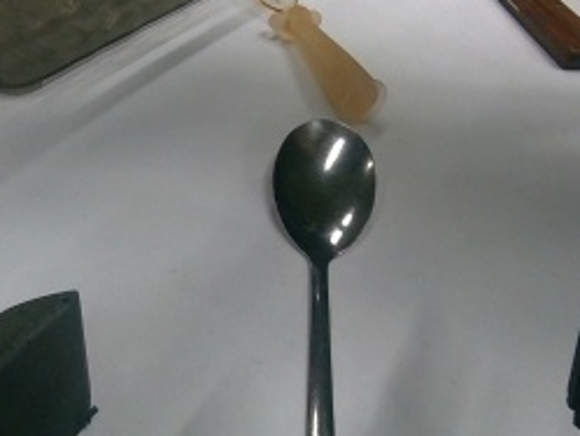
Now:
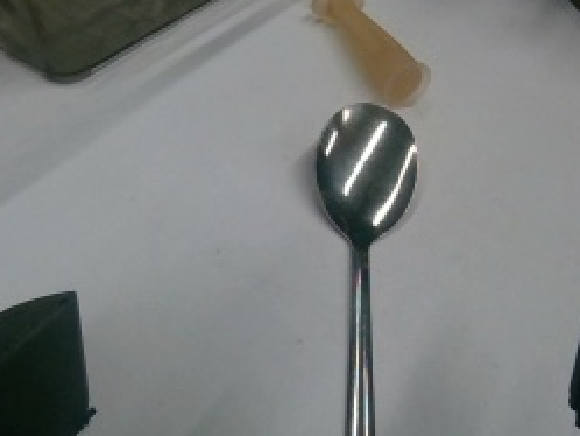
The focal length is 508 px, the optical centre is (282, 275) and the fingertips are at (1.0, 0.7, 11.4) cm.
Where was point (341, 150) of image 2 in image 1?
[299, 167]
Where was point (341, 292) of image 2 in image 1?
[301, 310]
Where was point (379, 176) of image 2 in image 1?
[337, 194]
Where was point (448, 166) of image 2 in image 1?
[405, 181]
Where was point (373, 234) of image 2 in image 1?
[332, 252]
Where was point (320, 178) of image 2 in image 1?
[278, 196]
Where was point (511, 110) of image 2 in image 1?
[465, 126]
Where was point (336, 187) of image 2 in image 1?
[295, 205]
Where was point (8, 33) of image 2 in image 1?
out of view
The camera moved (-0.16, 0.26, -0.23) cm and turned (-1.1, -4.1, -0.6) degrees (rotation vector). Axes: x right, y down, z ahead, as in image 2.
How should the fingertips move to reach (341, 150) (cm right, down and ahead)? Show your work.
Same point in image 1: (299, 167)
Lens distortion: small
Corrected for the turn = (299, 167) rotated by (1.1, 4.1, 0.6) degrees = (337, 157)
Shift in y = 157 - 150 = 7 px, too small to triangulate
Estimated depth: about 17.7 cm
Right of the camera = (x - centre x) * depth / focal length = (341 - 282) * 17.7 / 508 = 2.1 cm
Down from the camera = (y - centre y) * depth / focal length = (150 - 275) * 17.7 / 508 = -4.4 cm
Offset = (right, down, depth) - fingertips = (2.1, -4.4, 17.7) - (1.0, 0.7, 11.4) = (1.1, -5.1, 6.3) cm
Between the fingers? no
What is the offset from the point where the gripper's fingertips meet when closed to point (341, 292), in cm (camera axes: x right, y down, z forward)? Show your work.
Same point in image 1: (301, 310)
Lens distortion: small, but the shift is too small to rely on once the turn is undone
Estimated depth: about 15.7 cm
Right of the camera = (x - centre x) * depth / focal length = (341 - 282) * 15.7 / 508 = 1.8 cm
Down from the camera = (y - centre y) * depth / focal length = (292 - 275) * 15.7 / 508 = 0.5 cm
Offset = (right, down, depth) - fingertips = (1.8, 0.5, 15.7) - (1.0, 0.7, 11.4) = (0.8, -0.2, 4.3) cm
Between the fingers? no
